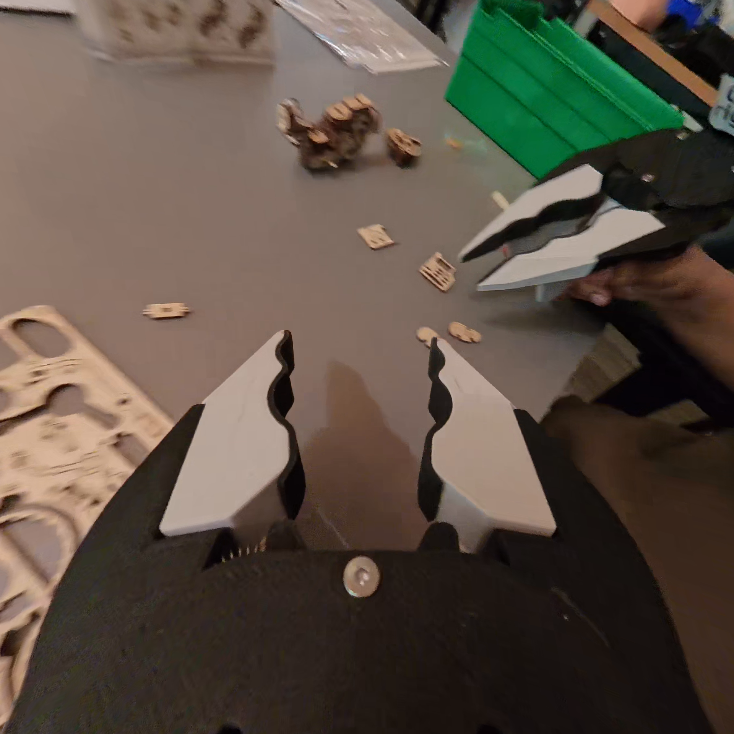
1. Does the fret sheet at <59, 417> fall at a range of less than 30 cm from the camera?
yes
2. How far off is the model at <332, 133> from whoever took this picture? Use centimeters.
26.3 cm
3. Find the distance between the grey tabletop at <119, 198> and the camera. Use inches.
8.0 in
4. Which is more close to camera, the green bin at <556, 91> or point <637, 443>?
point <637, 443>
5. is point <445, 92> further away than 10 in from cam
yes
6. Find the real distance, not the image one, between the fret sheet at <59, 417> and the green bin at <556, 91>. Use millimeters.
553 mm
